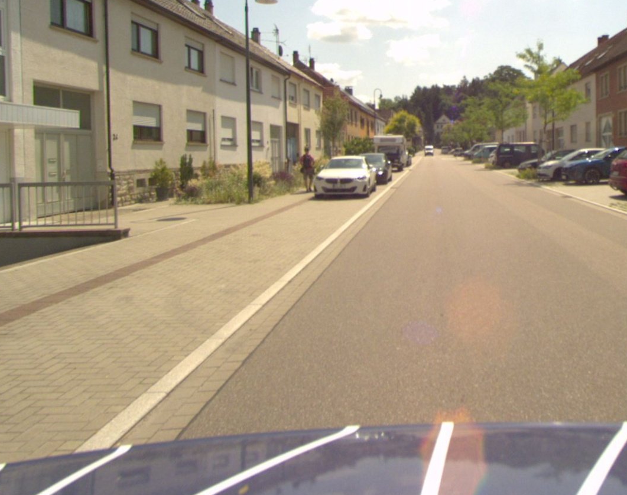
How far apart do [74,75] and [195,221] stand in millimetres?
5510

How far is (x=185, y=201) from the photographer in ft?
61.8

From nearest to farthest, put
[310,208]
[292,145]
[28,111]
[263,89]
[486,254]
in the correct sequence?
[486,254] → [28,111] → [310,208] → [263,89] → [292,145]

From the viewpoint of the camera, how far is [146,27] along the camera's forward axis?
1947cm

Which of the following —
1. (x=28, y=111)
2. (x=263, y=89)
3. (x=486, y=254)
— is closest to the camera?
(x=486, y=254)

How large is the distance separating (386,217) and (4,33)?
32.1 ft

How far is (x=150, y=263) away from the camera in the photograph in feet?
30.6

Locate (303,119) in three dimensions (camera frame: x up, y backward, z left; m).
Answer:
(8.89, -37.90, 0.44)

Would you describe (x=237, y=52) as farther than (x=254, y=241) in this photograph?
Yes

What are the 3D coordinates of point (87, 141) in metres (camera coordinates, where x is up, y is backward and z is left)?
(3.19, -17.37, 6.20)

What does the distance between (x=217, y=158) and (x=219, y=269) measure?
17.2 metres

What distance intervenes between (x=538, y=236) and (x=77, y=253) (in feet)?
27.9

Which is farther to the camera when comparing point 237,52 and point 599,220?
point 237,52

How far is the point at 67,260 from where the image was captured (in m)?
10.3

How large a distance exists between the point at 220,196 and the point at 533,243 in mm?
11573

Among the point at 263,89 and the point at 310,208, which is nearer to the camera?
the point at 310,208

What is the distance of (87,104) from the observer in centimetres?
1737

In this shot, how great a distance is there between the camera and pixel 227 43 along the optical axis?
2466cm

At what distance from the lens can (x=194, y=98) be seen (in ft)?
74.3

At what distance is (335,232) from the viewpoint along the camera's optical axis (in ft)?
37.7

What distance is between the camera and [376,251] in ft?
29.8

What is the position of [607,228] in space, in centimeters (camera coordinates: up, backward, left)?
(27, -988, -591)

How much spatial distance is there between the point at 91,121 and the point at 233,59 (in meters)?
10.7
